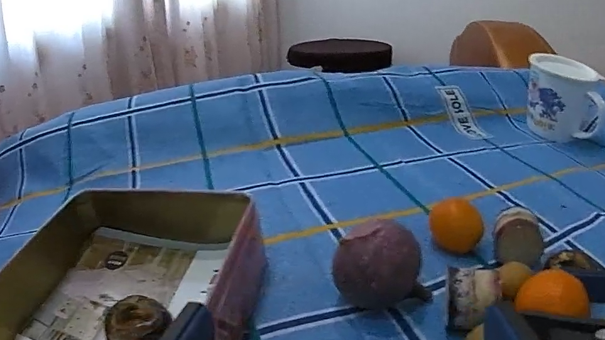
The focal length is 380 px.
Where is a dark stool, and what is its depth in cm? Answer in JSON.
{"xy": [340, 54], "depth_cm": 197.2}
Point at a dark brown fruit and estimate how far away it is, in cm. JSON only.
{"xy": [137, 319], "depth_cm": 16.8}
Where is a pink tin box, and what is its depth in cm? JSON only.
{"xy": [227, 271], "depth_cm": 17.6}
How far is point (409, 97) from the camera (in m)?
0.449
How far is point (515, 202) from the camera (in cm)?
30.6
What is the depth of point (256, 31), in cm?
208.1
